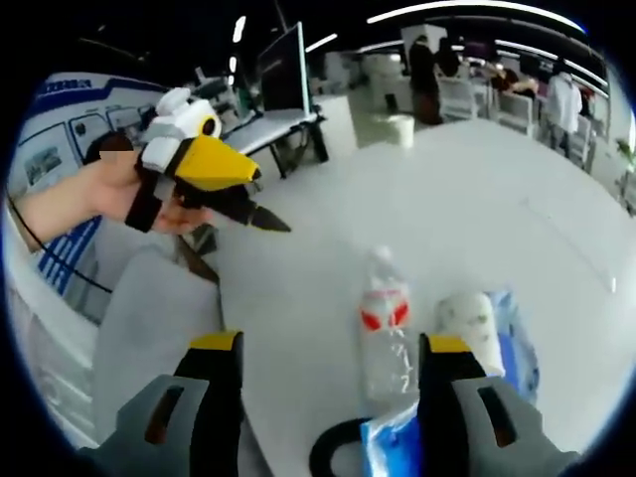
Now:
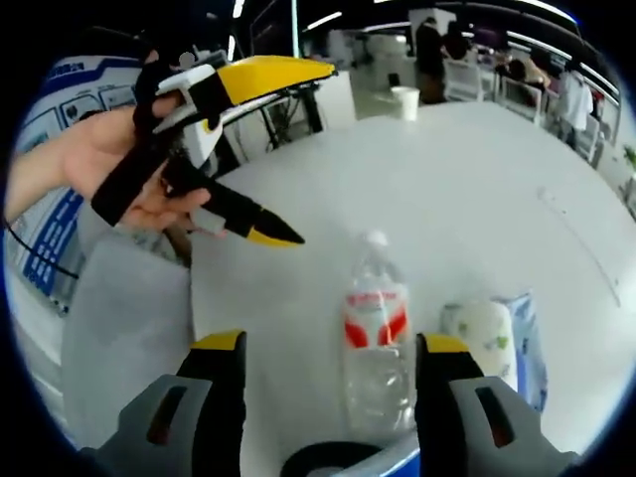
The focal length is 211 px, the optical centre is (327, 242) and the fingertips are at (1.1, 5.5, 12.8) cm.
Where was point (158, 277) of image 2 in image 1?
[190, 291]
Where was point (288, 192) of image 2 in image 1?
[301, 216]
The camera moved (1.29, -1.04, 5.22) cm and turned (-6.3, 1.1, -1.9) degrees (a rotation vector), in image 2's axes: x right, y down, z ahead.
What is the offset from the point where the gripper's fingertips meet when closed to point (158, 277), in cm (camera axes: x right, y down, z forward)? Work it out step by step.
Same point in image 1: (190, 291)
Lens distortion: too large to triangulate
Depth: about 22.5 cm
Right of the camera: about -23.9 cm
Down from the camera: about 5.0 cm
From the fingertips = (right, down, depth) - fingertips = (-23.9, 5.0, 22.5) - (1.1, 5.5, 12.8) = (-25.0, -0.5, 9.7) cm
Is that point where the fingertips would close? no
